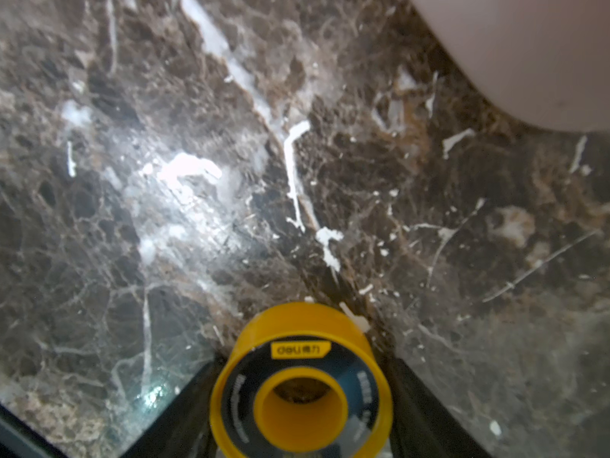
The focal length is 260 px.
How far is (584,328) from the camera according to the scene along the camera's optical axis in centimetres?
9.4

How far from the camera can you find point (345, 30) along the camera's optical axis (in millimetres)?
74

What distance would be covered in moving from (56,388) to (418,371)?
0.461 feet

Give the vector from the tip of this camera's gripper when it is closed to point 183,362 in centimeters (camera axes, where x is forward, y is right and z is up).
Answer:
(0.2, -4.6, 0.3)

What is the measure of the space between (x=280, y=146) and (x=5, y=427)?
152 millimetres

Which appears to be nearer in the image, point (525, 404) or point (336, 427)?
point (336, 427)

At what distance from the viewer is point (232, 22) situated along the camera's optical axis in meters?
0.074

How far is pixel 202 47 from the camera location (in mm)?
75

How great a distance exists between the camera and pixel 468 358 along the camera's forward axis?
9.6 centimetres

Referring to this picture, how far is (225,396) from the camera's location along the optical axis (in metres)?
0.077

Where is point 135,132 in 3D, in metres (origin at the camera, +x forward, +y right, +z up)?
(0.080, -0.053, 0.028)

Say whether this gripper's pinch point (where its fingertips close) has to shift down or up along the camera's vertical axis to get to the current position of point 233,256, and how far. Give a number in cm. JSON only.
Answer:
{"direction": "up", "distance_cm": 4.1}

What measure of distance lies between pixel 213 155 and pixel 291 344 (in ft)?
0.194

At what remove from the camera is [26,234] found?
0.285 feet

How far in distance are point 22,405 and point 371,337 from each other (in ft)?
0.461

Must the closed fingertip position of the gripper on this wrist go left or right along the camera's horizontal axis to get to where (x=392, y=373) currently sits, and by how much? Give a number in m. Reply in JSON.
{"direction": "right", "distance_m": 0.029}

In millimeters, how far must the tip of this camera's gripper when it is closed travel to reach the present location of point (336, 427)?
20

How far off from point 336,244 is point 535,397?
9.7 cm

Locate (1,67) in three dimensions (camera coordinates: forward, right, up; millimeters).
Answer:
(76, -91, 45)

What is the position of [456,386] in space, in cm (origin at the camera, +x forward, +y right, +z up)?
(9.9, 5.8, -5.6)

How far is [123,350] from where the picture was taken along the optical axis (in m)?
0.096

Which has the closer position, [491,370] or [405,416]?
[405,416]

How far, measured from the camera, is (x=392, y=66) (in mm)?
76

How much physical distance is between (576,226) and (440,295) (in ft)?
0.160
